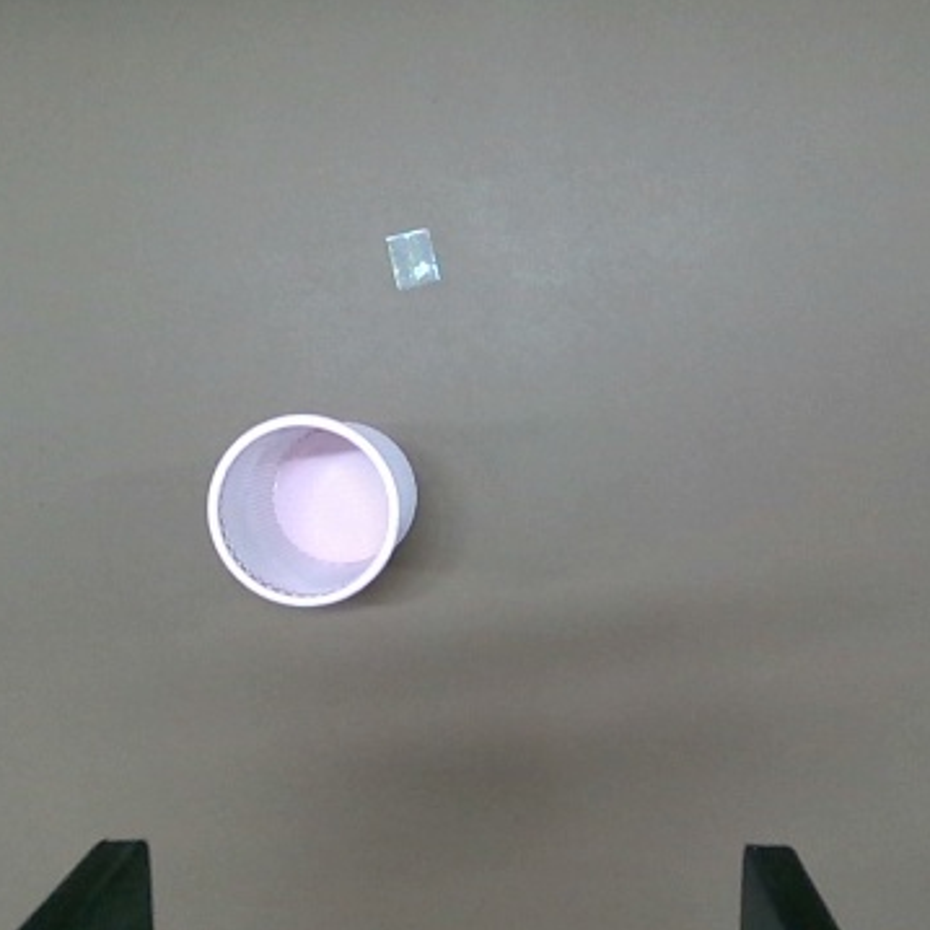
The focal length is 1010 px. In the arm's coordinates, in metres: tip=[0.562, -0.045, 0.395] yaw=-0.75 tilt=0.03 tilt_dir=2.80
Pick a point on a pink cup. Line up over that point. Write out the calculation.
Pink cup: at (314, 509)
Spot straight below the gripper: (512, 530)
Gap right in the picture ≈ -0.107 m
Gap up in the picture ≈ 0.014 m
Picture right, in the arm's axes = (cos(yaw), sin(yaw)) = (cos(-0.75), sin(-0.75)) = (0.732, -0.682)
Picture up, in the arm's axes = (-sin(yaw), cos(yaw)) = (0.682, 0.732)
Move = gap right × picture right + gap up × picture up = -0.107 × (0.732, -0.682) + 0.014 × (0.682, 0.732) = (-0.069, 0.083) m
New position = tip + move = (0.562, -0.045) + (-0.069, 0.083) = (0.493, 0.038) m
Length of the move = √((-0.069)² + 0.083²) = 0.108 m
Lined up to begin with (within 0.02 m)? 0.108 ≥ 0.02, so no
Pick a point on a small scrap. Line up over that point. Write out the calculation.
Small scrap: at (413, 260)
Spot straight below the gripper: (512, 530)
Gap right in the picture ≈ -0.051 m
Gap up in the picture ≈ 0.148 m
Picture right, in the arm's axes = (cos(yaw), sin(yaw)) = (cos(-0.75), sin(-0.75)) = (0.732, -0.682)
Picture up, in the arm's axes = (-sin(yaw), cos(yaw)) = (0.682, 0.732)
Move = gap right × picture right + gap up × picture up = -0.051 × (0.732, -0.682) + 0.148 × (0.682, 0.732) = (0.064, 0.143) m
New position = tip + move = (0.562, -0.045) + (0.064, 0.143) = (0.626, 0.098) m
Length of the move = √(0.064² + 0.143²) = 0.157 m
Lined up to begin with (within 0.02 m)? 0.157 ≥ 0.02, so no
